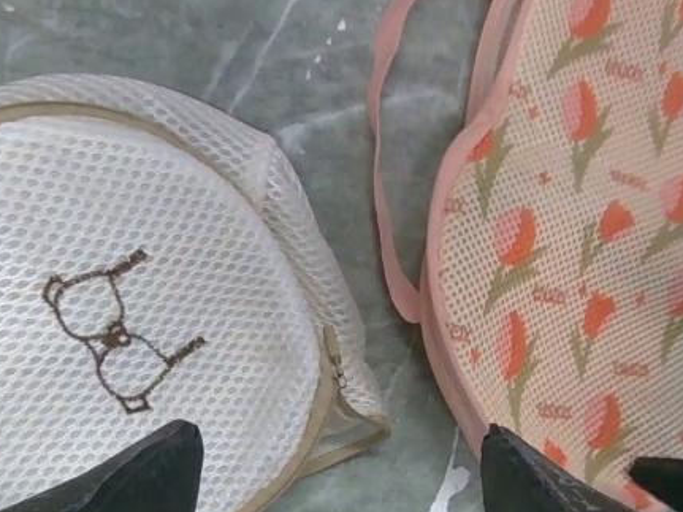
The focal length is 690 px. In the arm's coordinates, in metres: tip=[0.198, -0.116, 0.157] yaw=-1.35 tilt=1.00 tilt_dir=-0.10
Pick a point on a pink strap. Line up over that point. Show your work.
Pink strap: pixel (404, 294)
Going straight down, the gripper lands at: (213, 411)
Gap right in the picture ≈ 0.094 m
Gap up in the picture ≈ 0.053 m
Picture right, in the arm's axes = (cos(yaw), sin(yaw)) = (cos(-1.35), sin(-1.35)) = (0.219, -0.976)
Picture up, in the arm's axes = (-sin(yaw), cos(yaw)) = (0.976, 0.219)
Move = gap right * picture right + gap up * picture up = 0.094 * (0.219, -0.976) + 0.053 * (0.976, 0.219) = (0.072, -0.080) m
Target = tip + move = (0.198, -0.116) + (0.072, -0.080) = (0.270, -0.196) m
Length of the move = sqrt(0.072^2 + (-0.080)^2) = 0.108 m
Lined up before the move (within 0.02 m)? 0.108 >= 0.02, so no
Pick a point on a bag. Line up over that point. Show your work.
Bag: pixel (81, 290)
Going straight down, the gripper lands at: (213, 411)
Gap right in the picture ≈ -0.047 m
Gap up in the picture ≈ 0.042 m
Picture right, in the arm's axes = (cos(yaw), sin(yaw)) = (cos(-1.35), sin(-1.35)) = (0.219, -0.976)
Picture up, in the arm's axes = (-sin(yaw), cos(yaw)) = (0.976, 0.219)
Move = gap right * picture right + gap up * picture up = -0.047 * (0.219, -0.976) + 0.042 * (0.976, 0.219) = (0.031, 0.055) m
Target = tip + move = (0.198, -0.116) + (0.031, 0.055) = (0.229, -0.061) m
Length of the move = sqrt(0.031^2 + 0.055^2) = 0.063 m
Lined up before the move (within 0.02 m)? 0.063 >= 0.02, so no
